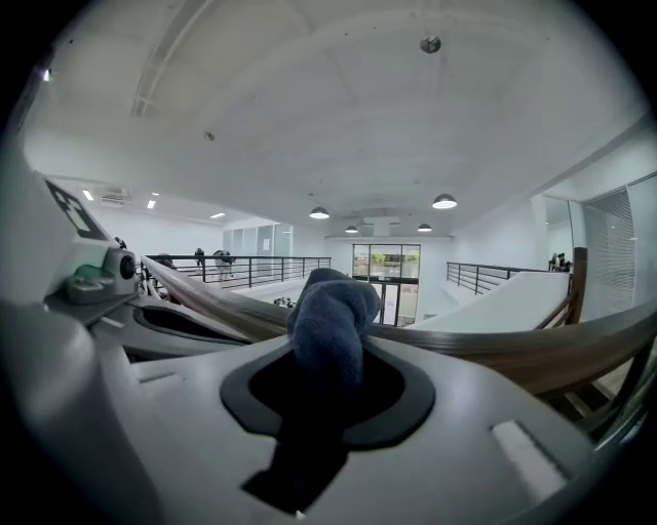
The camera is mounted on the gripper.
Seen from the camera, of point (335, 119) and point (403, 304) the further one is point (403, 304).
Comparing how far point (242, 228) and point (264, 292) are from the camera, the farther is point (242, 228).
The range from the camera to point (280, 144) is 264 centimeters.
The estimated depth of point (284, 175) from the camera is 353 centimeters.
